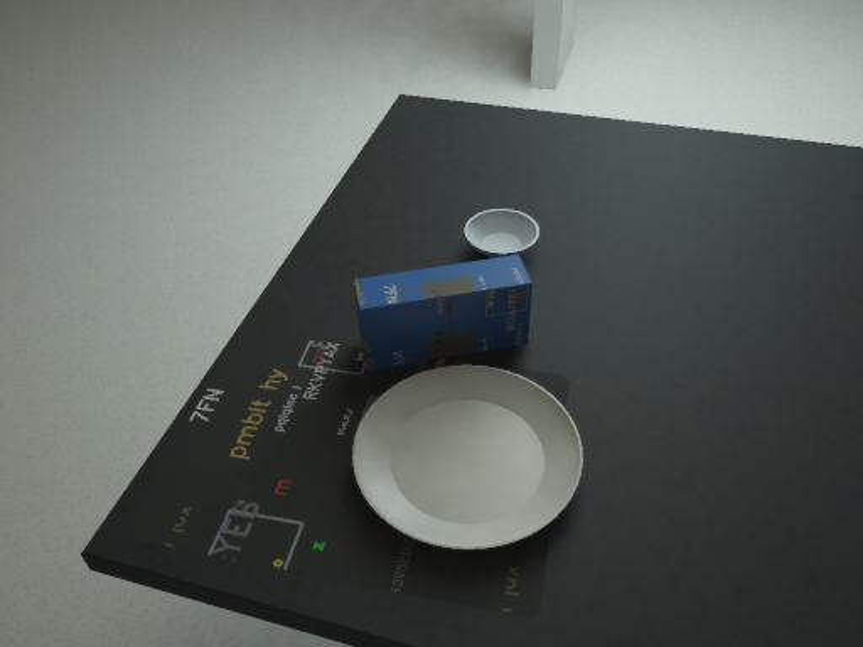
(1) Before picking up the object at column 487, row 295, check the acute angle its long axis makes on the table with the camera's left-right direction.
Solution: about 11 deg
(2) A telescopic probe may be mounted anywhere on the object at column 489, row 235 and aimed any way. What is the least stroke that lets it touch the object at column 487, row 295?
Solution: about 0.075m
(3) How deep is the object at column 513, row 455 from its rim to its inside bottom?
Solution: about 0.015m
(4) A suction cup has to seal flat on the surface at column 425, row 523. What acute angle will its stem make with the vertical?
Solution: about 21 deg
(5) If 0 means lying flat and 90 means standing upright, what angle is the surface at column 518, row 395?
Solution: about 24 deg
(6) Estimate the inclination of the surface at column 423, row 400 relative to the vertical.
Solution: about 70 deg
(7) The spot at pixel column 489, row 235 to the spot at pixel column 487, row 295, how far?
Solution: about 0.206m
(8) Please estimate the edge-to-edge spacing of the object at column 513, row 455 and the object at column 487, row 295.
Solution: about 0.030m
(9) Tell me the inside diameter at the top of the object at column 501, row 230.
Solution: about 0.081m
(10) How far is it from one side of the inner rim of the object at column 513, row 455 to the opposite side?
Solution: about 0.201m
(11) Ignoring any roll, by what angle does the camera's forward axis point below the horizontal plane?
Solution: about 43 deg
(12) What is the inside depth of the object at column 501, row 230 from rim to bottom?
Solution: about 0.021m
